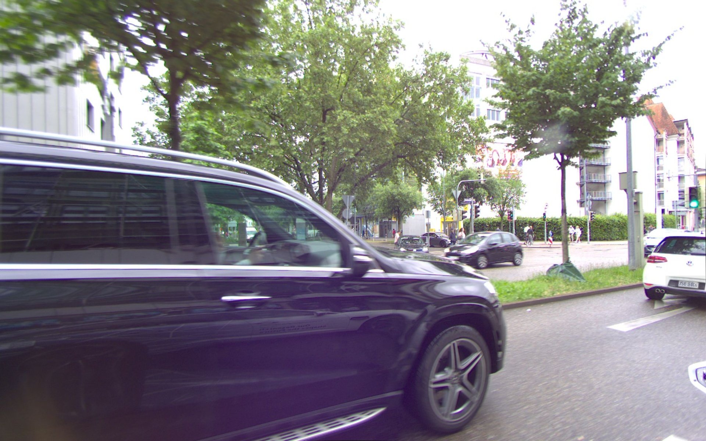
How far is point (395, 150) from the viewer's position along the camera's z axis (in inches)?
1254

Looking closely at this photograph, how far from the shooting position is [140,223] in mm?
1743

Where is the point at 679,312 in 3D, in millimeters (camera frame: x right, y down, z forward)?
(6075, 1608, 6798)

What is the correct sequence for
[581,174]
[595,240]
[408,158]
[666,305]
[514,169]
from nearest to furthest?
[666,305] → [408,158] → [595,240] → [514,169] → [581,174]

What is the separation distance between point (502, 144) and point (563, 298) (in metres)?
4.73

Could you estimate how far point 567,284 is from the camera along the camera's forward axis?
8.47m

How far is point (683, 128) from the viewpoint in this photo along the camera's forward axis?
210ft

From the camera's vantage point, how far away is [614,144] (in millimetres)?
62542

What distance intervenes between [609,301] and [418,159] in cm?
2137

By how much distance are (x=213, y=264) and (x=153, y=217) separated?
106 centimetres

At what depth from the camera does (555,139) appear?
8.85m

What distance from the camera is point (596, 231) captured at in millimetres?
39246

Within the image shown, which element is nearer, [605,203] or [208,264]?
[208,264]

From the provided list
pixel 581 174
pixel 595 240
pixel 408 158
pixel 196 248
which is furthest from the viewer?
pixel 581 174

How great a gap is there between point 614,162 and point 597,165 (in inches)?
112

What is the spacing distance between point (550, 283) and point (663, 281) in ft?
6.60

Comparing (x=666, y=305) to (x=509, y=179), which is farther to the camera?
(x=509, y=179)

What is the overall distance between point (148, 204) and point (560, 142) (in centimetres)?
991

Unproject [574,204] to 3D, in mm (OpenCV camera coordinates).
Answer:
(37671, -3035, 62340)

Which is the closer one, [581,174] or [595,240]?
[595,240]

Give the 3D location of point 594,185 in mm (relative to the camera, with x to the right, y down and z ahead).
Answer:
(43250, -6522, 65693)

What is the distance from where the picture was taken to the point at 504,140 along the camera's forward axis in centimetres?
1031

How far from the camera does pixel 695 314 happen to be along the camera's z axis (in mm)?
6552
